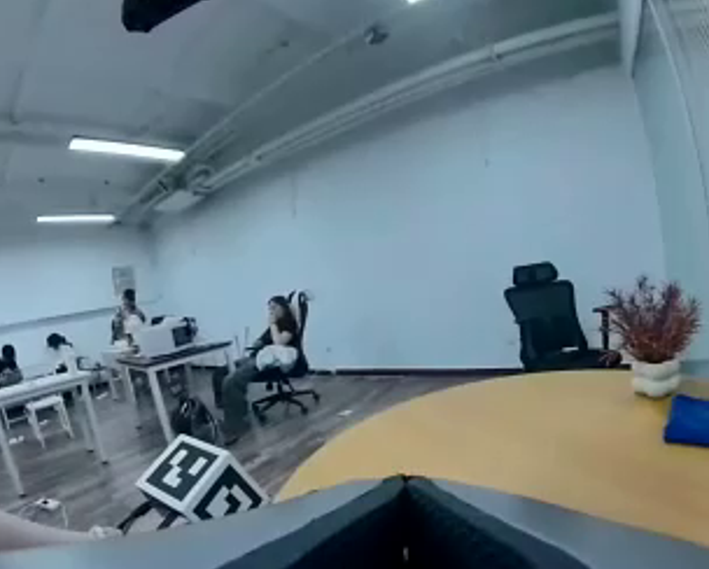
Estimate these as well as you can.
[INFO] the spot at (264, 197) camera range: 4.62 m.
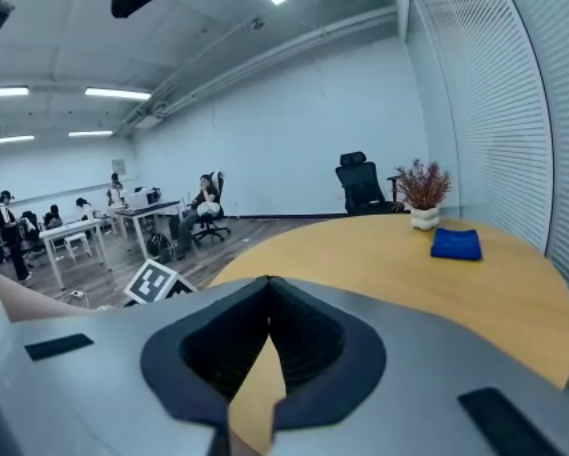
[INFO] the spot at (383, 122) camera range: 2.28 m.
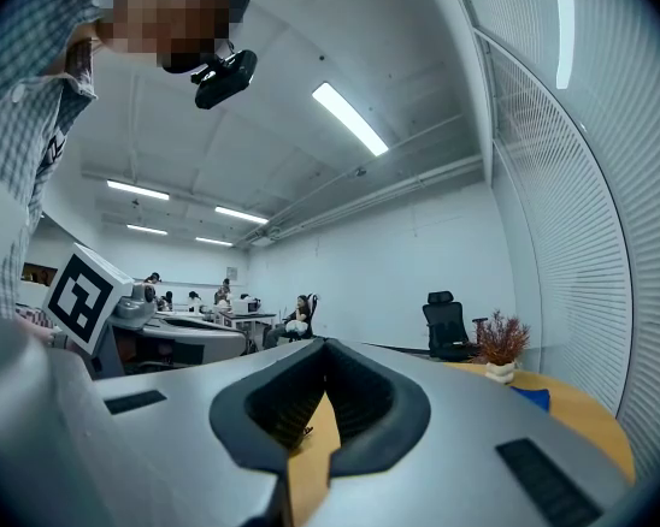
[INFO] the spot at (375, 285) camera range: 3.24 m.
